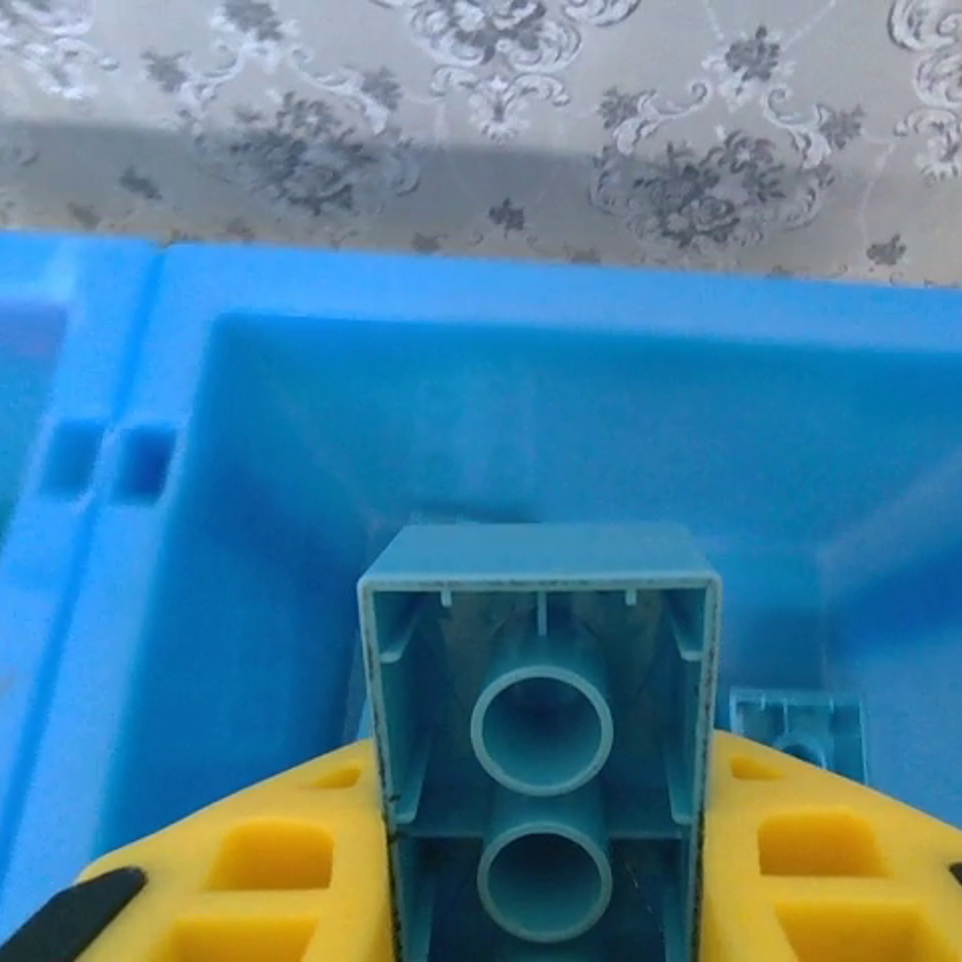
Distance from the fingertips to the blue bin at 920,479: 10 cm.
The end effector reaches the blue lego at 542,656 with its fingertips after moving 0 cm to the left, 3 cm up and 2 cm back.
